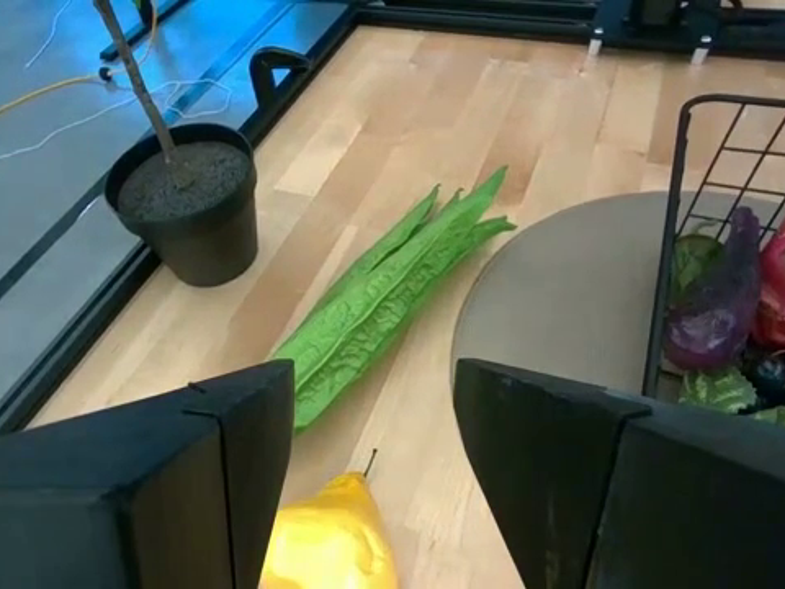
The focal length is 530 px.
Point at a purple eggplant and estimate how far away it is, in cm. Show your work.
Position in the image: (712, 310)
Opposite edges: (699, 278), (755, 315)
Size in the image = √((755 - 699)² + (315 - 278)²) = 67 px
Actual size ≈ 3.9 cm
Distance from the camera = focal length · actual size / size in the image = 530 · 3.9 / 67 = 30.9 cm
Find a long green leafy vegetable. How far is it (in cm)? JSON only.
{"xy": [352, 326], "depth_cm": 38.9}
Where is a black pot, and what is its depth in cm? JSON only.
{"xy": [203, 242], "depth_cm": 44.9}
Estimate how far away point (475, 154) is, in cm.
62.5
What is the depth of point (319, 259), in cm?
52.8
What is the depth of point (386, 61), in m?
0.816
